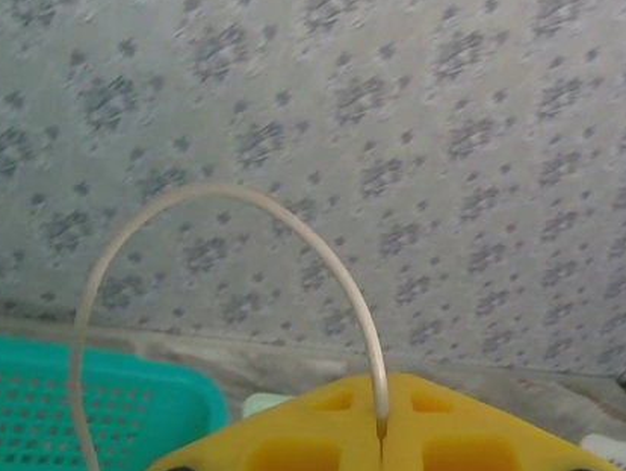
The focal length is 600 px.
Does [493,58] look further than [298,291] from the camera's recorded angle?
No

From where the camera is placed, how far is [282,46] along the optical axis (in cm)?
42.4

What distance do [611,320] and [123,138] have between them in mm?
673

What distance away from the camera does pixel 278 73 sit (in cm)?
43.9

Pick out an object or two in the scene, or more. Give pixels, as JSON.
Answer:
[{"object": "separate whitish cable", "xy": [206, 193]}]

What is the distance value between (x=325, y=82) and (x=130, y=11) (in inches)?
5.76

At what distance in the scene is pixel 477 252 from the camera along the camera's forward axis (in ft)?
2.067

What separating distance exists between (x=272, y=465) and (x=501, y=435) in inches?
1.10

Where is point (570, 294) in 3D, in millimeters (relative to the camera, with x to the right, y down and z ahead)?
(323, 75, 725)

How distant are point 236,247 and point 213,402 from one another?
0.157 m

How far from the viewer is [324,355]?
678 mm

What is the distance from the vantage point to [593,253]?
2.214 feet

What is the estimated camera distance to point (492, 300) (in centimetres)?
69.7

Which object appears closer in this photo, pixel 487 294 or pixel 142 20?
pixel 142 20

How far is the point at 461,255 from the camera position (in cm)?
62.9

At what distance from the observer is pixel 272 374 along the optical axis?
0.621 meters

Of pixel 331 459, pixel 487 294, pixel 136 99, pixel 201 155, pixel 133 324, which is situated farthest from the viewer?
pixel 487 294

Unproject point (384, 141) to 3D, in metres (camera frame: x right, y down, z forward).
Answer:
(0.062, -0.081, 0.502)
